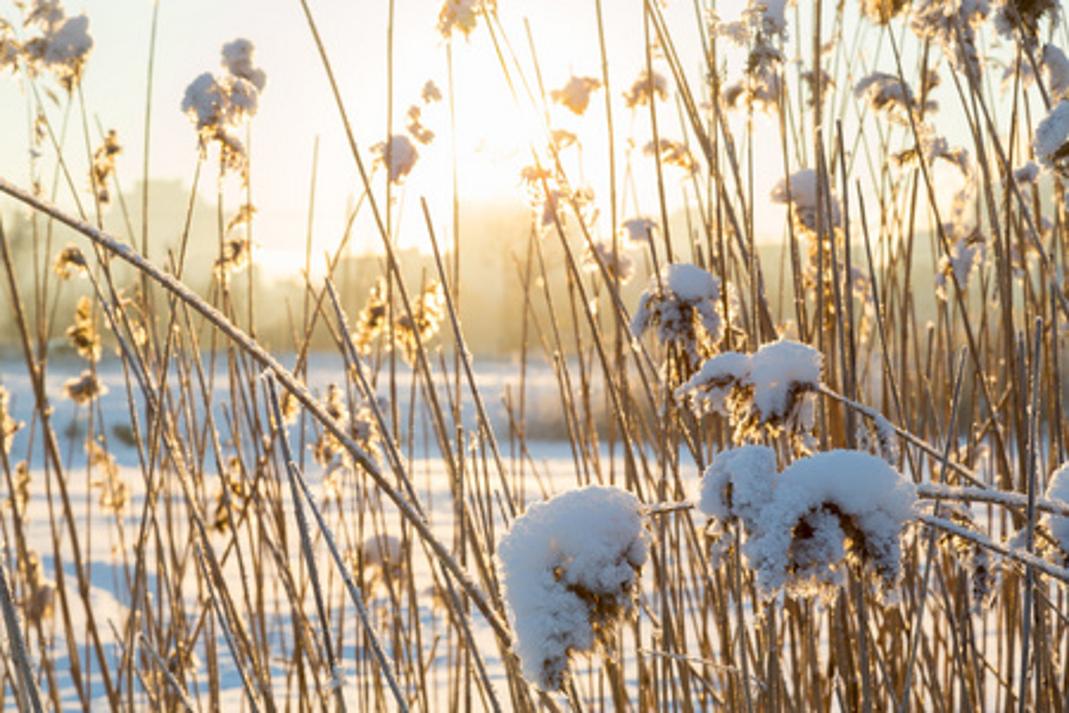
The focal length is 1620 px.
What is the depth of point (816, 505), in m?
1.301
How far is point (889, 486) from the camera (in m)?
1.310
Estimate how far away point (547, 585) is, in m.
1.336
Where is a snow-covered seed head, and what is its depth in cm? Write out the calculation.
Location: (571, 576)
Endpoints: (530, 680), (606, 488)
Size in pixels = sqrt((606 - 530)^2 + (680 - 488)^2) = 206 px
Actual size: about 17.0 cm
Depth = focal length * actual size / size in pixels = 1620 * 17.0 / 206 = 133.7 cm
